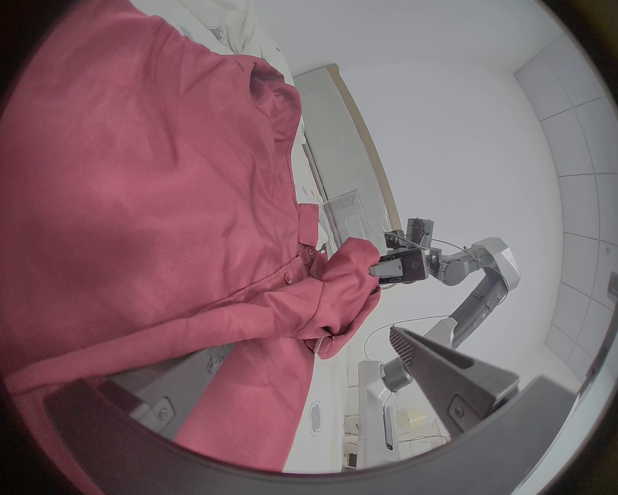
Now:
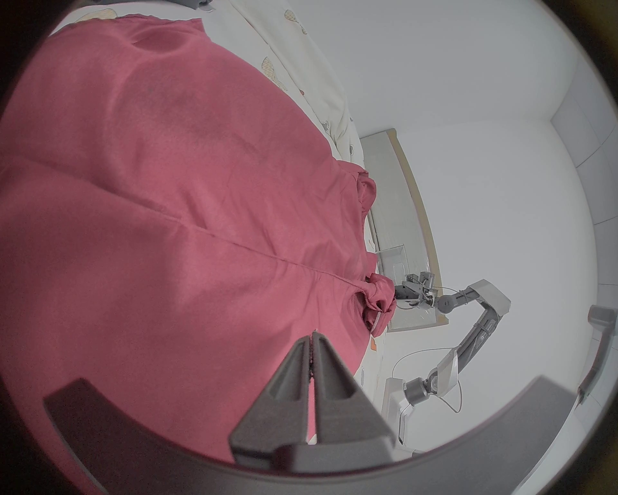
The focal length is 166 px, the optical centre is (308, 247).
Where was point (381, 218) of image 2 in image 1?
[326, 165]
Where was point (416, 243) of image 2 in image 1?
[370, 190]
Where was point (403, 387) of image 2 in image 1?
[381, 373]
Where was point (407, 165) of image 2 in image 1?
[352, 102]
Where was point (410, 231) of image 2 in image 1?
[363, 177]
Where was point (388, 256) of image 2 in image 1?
[339, 207]
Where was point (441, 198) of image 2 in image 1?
[395, 139]
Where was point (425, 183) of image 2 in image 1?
[376, 123]
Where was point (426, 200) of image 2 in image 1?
[377, 142]
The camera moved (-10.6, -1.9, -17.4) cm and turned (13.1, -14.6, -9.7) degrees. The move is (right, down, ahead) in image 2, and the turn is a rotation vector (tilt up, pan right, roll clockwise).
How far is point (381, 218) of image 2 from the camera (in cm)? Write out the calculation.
Match in image 1: (326, 165)
Lens distortion: too large to triangulate
Estimated depth ≈ 108.5 cm
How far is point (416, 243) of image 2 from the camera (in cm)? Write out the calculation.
Match in image 1: (370, 190)
Lens distortion: too large to triangulate
Estimated depth ≈ 97.8 cm
